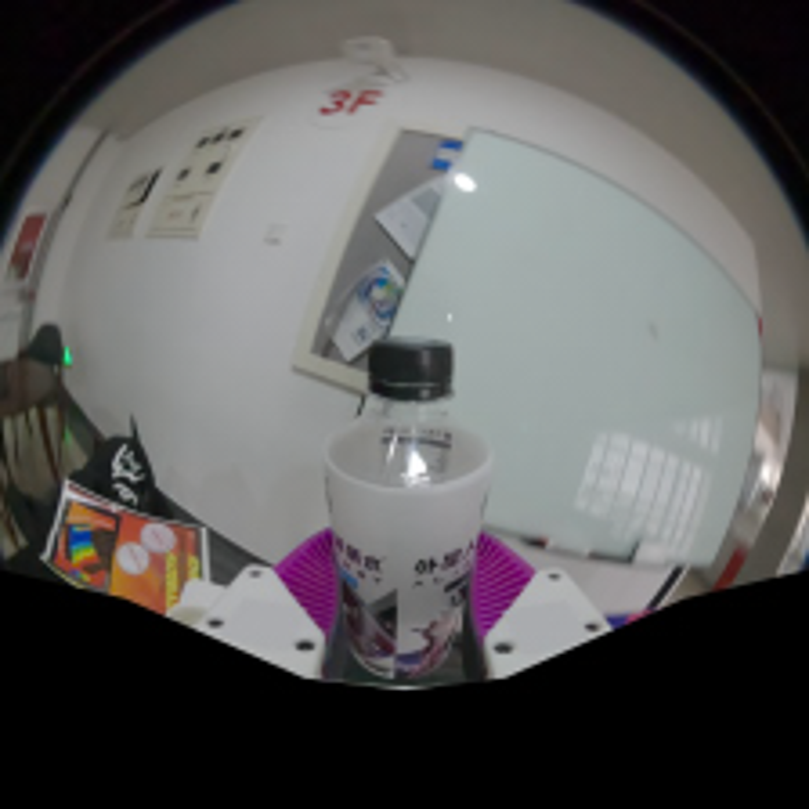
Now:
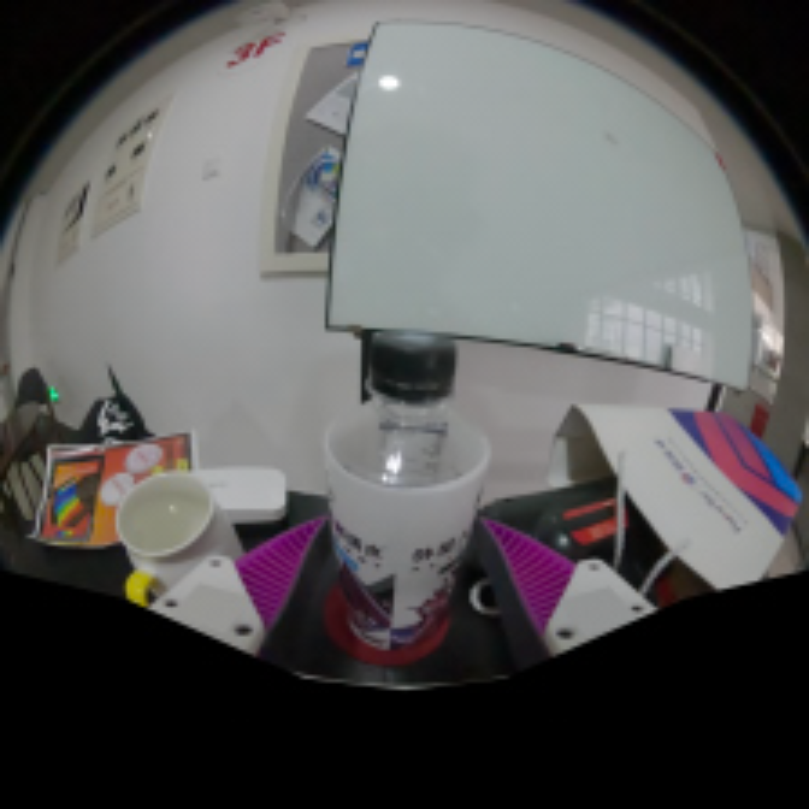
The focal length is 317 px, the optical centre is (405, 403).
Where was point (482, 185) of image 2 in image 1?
[511, 381]
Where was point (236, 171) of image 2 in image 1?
[297, 249]
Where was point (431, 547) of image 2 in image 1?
moved
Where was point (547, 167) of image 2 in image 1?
[578, 367]
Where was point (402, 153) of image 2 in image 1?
[449, 327]
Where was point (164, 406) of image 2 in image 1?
[169, 438]
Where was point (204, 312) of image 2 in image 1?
[231, 376]
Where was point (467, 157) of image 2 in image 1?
[508, 346]
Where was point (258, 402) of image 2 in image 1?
[257, 477]
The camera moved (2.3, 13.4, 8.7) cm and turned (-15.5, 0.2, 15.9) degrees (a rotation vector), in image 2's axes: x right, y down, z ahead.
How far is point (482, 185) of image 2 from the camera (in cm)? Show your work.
Same point in image 1: (511, 381)
Lens distortion: too large to triangulate
Depth by eye ≈ 43.4 cm
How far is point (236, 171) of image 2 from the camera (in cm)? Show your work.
Same point in image 1: (297, 249)
Lens distortion: too large to triangulate
Depth by eye ≈ 74.1 cm
